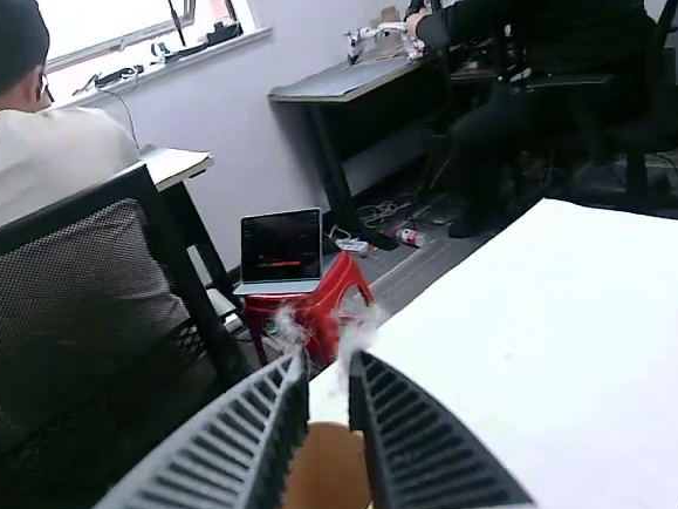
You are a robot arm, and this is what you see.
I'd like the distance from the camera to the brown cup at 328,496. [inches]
11.6 inches
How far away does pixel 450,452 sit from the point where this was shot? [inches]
3.7 inches
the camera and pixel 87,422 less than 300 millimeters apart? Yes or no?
no
